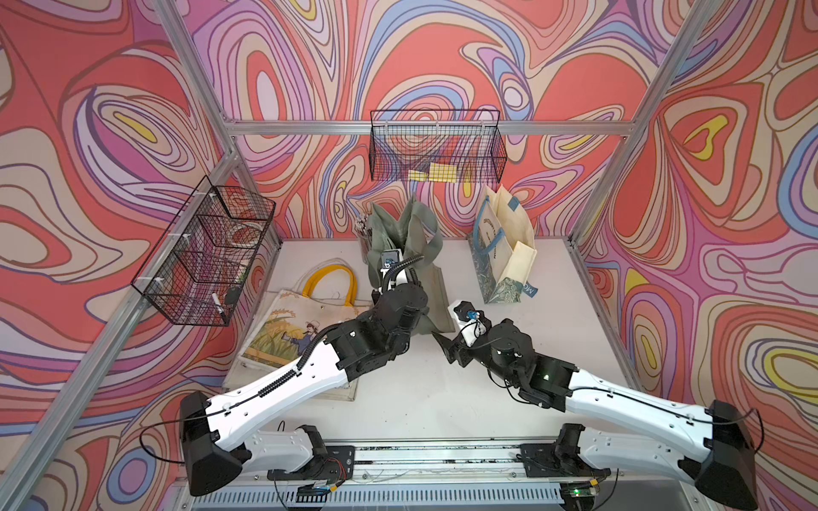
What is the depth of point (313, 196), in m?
1.12
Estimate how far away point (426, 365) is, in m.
0.91
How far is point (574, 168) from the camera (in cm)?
104.4
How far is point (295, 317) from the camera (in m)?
0.97
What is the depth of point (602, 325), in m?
1.01
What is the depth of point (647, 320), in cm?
88.4
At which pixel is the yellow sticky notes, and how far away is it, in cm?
(436, 172), 93.4 cm
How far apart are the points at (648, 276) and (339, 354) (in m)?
0.89
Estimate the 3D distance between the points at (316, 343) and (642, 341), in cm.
93.5
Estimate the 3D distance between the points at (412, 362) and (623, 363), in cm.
63.2
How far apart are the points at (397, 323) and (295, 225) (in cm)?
88.2
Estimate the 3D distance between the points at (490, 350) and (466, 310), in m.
0.09
